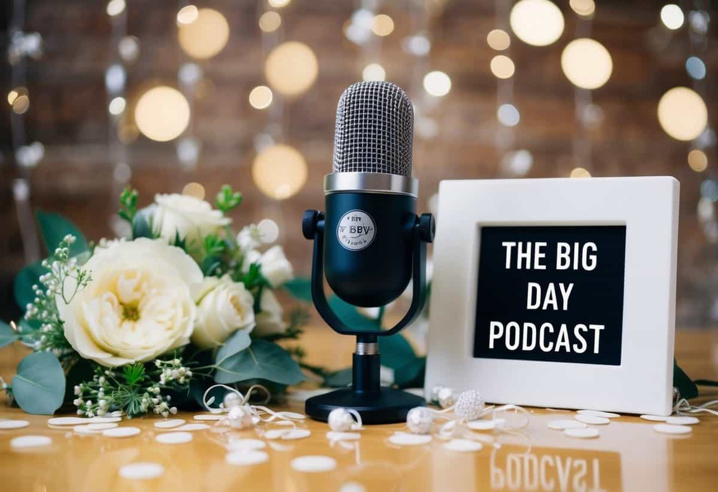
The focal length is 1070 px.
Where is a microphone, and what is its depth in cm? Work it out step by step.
Pixel: (368, 237)
Edge pixels: (365, 420), (374, 82)
Span in pixels = sqrt((374 - 365)**2 + (420 - 82)**2) = 338 px
Real span ~ 26.3 cm
Depth = focal length * real span / span in pixels = 1070 * 26.3 / 338 = 83.3 cm
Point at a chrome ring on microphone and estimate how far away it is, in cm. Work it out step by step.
Pixel: (370, 183)
Edge pixels: (323, 180), (417, 185)
Span in pixels = sqrt((417 - 323)**2 + (185 - 180)**2) = 94 px
Real span ~ 7.3 cm
Depth = focal length * real span / span in pixels = 1070 * 7.3 / 94 = 83.1 cm
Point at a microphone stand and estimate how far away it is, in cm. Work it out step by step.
Pixel: (366, 339)
Edge pixels: (323, 213), (365, 422)
Span in pixels = sqrt((365 - 323)**2 + (422 - 213)**2) = 213 px
Real span ~ 16.9 cm
Depth = focal length * real span / span in pixels = 1070 * 16.9 / 213 = 84.9 cm
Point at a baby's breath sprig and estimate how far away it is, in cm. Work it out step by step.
Pixel: (51, 300)
Edge pixels: (42, 350), (68, 234)
Span in pixels = sqrt((68 - 42)**2 + (350 - 234)**2) = 119 px
Real span ~ 9.6 cm
Depth = focal length * real span / span in pixels = 1070 * 9.6 / 119 = 86.3 cm
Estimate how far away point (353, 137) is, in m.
0.83
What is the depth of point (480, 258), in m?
0.90
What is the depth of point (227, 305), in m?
0.86
